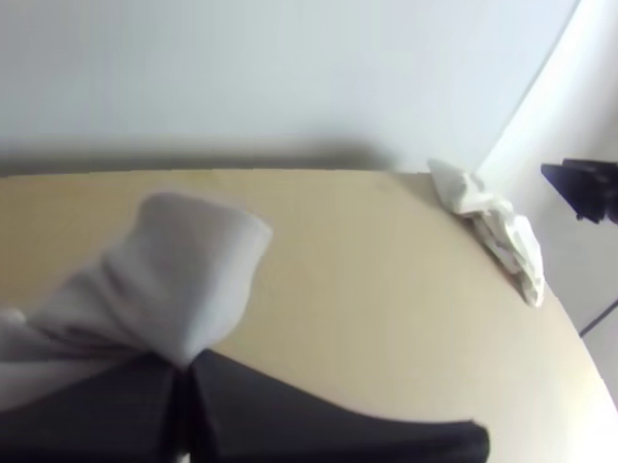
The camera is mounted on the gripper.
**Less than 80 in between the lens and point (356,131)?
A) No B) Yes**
B

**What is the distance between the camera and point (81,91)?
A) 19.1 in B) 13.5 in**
A

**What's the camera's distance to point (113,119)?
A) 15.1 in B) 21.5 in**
B

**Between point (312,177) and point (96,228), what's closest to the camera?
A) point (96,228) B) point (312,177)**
A

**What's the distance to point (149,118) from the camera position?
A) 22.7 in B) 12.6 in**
A

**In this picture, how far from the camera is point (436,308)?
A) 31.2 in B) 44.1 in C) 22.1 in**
C

